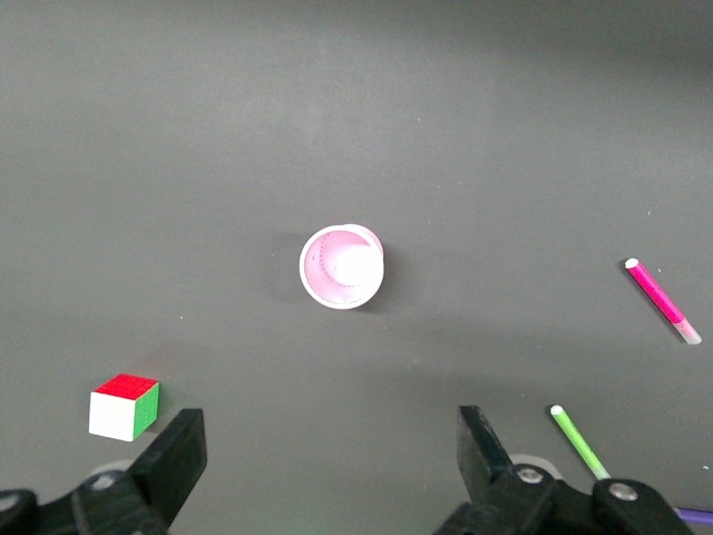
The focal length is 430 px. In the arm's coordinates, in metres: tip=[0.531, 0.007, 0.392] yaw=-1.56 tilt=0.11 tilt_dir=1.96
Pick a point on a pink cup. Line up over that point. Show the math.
Pink cup: at (342, 265)
Where the gripper would land: (384, 281)
Offset right in the image ~ -0.052 m
Offset up in the image ~ 0.022 m
Image right, in the arm's axes = (cos(yaw), sin(yaw)) = (cos(-1.56), sin(-1.56)) = (0.011, -1.000)
Image up, in the arm's axes = (-sin(yaw), cos(yaw)) = (1.000, 0.011)
Move = offset right * image right + offset up * image up = -0.052 * (0.011, -1.000) + 0.022 * (1.000, 0.011) = (0.021, 0.052) m
New position = tip + move = (0.531, 0.007) + (0.021, 0.052) = (0.552, 0.059) m
Distance to move = sqrt(0.021**2 + 0.052**2) = 0.056 m
Lined up already (within 0.02 m)? 0.056 >= 0.02, so no
